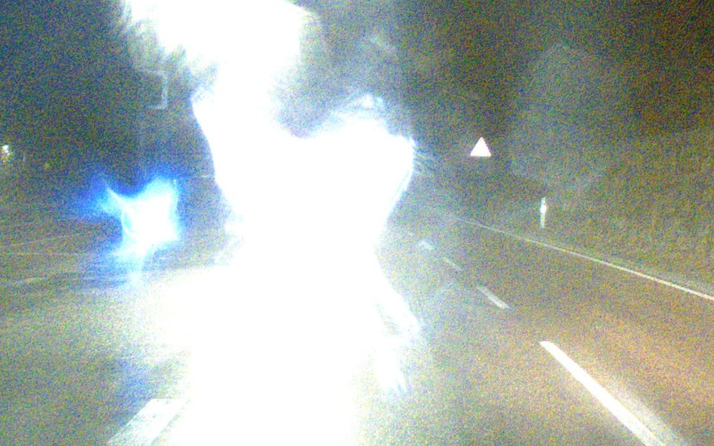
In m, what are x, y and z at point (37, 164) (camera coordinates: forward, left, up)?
(19.90, 5.52, 0.97)

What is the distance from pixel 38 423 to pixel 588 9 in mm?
34490

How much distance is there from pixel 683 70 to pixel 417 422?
28097 millimetres

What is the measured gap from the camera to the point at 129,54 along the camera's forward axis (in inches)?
798

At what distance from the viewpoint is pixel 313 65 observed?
92.4 feet

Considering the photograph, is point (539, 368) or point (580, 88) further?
point (580, 88)

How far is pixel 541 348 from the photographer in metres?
10.3

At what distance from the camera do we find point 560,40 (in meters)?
47.4

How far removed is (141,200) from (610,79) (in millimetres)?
25234

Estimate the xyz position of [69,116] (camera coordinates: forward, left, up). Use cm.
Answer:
(2004, 502, 178)

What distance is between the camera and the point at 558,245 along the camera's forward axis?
2697cm

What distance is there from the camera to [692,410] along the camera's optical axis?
7674mm

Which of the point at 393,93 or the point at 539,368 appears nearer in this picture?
the point at 539,368

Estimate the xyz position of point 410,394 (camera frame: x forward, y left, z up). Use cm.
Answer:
(830, -39, -119)

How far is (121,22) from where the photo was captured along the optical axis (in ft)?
65.9

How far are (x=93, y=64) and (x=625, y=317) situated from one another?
1131 centimetres

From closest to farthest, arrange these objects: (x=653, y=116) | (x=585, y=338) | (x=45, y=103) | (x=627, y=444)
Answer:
(x=627, y=444), (x=585, y=338), (x=45, y=103), (x=653, y=116)

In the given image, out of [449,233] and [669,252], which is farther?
[449,233]

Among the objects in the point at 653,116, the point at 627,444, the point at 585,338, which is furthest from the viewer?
the point at 653,116

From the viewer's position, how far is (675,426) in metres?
7.14

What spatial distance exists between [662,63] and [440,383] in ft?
96.0

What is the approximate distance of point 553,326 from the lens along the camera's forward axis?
1195 cm

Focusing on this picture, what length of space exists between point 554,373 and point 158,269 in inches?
481
